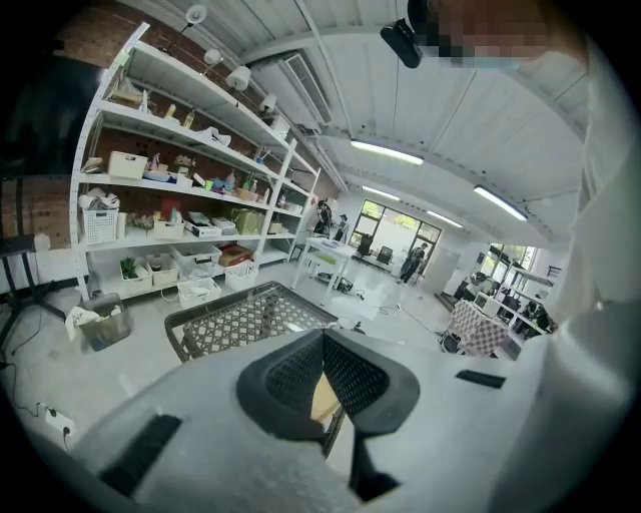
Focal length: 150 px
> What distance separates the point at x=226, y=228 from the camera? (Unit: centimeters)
~149.1 centimeters
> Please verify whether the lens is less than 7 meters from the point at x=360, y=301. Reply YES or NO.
YES
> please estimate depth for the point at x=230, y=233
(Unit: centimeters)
~157.9 centimeters
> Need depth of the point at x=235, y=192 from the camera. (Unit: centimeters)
~150.9 centimeters
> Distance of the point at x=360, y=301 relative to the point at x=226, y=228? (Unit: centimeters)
~236.6 centimeters
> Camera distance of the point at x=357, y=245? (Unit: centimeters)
~566.3 centimeters
